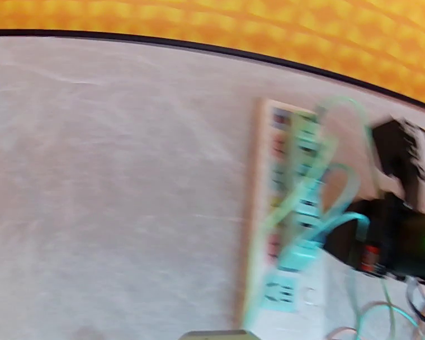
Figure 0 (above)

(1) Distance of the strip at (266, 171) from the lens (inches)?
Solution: 15.7 inches
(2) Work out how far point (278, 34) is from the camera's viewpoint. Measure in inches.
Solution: 20.9 inches
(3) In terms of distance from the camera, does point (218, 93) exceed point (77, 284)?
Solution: yes
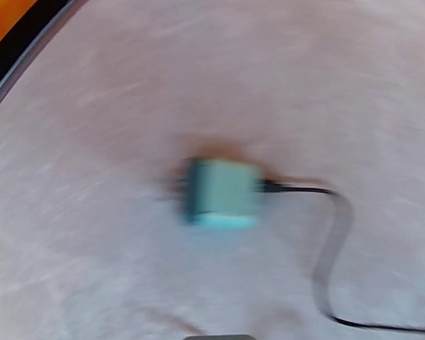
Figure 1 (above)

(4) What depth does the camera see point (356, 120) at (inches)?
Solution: 11.4 inches
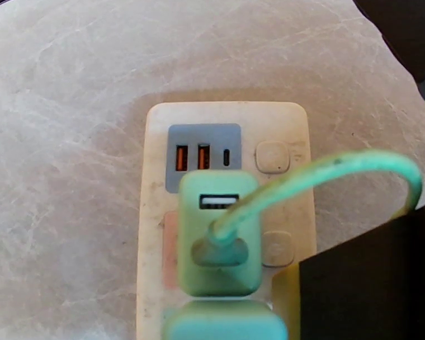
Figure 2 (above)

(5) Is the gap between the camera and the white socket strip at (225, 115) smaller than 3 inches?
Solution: no
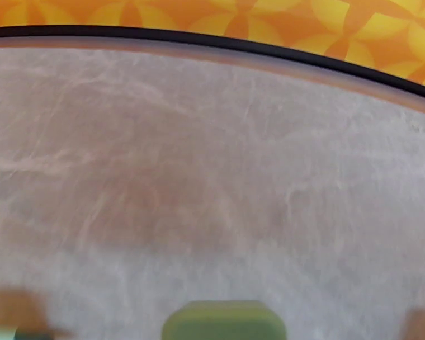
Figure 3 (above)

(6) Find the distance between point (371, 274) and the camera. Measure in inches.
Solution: 7.9 inches
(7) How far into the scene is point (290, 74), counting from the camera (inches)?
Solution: 9.9 inches
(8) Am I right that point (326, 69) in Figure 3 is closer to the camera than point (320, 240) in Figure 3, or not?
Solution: no
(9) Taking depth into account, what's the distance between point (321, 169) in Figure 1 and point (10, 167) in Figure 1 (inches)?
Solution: 9.1 inches
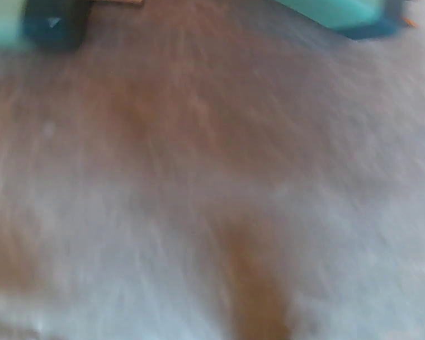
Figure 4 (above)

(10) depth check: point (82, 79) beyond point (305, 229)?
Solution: no
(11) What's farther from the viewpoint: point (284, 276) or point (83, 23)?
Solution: point (284, 276)
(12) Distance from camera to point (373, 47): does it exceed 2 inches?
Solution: yes
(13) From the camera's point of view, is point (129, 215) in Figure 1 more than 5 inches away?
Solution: yes
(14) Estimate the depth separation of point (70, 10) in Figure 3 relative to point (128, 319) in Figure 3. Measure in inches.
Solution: 2.4 inches
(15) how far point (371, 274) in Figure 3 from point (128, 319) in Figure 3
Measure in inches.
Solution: 5.5 inches
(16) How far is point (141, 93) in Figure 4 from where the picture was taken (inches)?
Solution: 4.4 inches
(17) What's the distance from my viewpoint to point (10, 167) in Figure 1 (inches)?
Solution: 9.8 inches
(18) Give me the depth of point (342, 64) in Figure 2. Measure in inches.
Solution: 8.7 inches
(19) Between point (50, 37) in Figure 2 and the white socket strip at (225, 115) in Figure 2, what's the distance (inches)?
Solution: 6.2 inches
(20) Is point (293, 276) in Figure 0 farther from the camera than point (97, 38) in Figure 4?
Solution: yes
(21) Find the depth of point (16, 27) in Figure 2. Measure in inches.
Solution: 9.9 inches
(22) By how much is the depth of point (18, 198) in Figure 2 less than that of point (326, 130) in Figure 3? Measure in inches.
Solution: 1.4 inches
